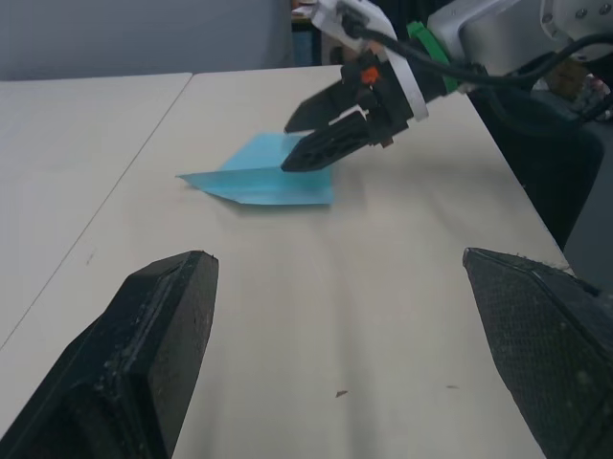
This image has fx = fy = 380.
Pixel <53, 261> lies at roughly 29.1 centimeters from the camera.
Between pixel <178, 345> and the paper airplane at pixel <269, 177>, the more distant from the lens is the paper airplane at pixel <269, 177>.
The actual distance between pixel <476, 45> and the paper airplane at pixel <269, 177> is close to 18.2 centimeters.
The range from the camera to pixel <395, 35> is 24.3 centimeters.
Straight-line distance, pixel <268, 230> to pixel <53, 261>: 17.0 centimeters.
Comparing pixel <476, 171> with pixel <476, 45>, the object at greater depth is pixel <476, 171>.
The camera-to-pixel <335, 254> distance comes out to 27.7 centimeters.
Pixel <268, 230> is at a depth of 29.9 centimeters.
